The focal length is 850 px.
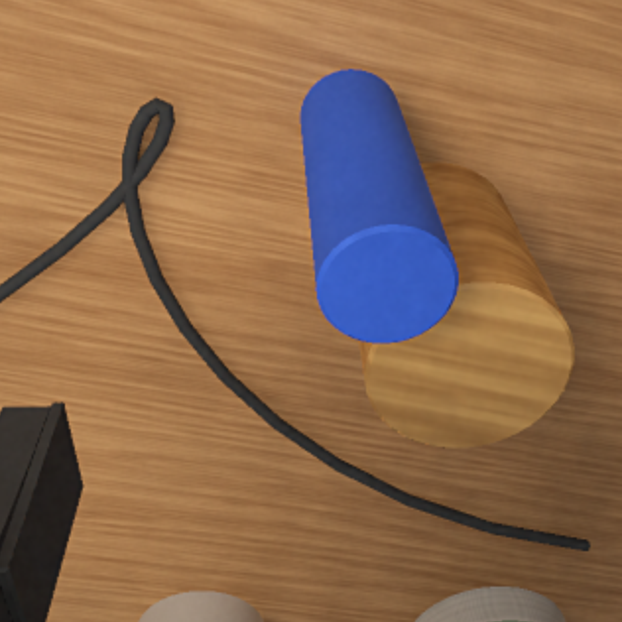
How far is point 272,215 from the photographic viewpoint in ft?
0.786

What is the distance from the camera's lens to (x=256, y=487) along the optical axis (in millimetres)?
302

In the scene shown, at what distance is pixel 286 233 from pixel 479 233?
6.3 centimetres

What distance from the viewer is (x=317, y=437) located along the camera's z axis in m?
0.290

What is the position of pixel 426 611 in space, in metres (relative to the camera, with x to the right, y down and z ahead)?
(0.045, 0.117, 0.346)

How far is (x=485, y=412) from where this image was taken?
204 mm

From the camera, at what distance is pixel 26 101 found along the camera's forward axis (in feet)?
0.710

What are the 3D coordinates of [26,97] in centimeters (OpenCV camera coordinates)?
(-7.3, -5.5, 21.6)

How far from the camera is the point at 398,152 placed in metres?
0.177

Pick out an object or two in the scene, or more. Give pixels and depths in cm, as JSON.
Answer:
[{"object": "cylinder", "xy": [371, 213], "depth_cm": 15.4}]

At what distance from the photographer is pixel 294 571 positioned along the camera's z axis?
0.329 metres

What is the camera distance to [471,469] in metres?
0.302
